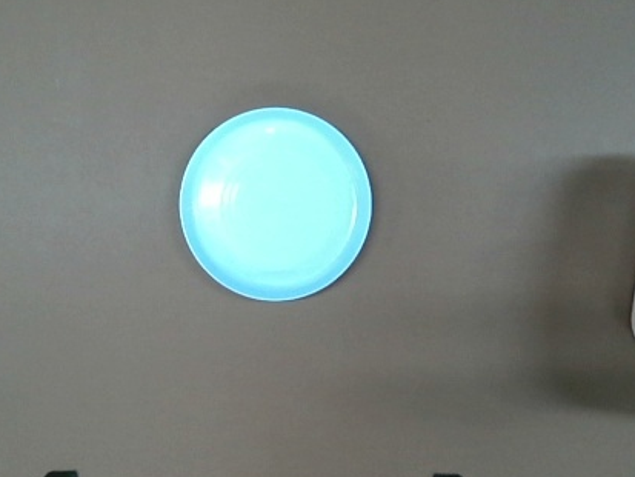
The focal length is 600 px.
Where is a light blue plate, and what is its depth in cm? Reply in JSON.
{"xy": [275, 202], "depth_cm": 58.9}
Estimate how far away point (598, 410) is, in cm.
60.6
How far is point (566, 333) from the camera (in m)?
0.600
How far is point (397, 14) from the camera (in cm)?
57.9
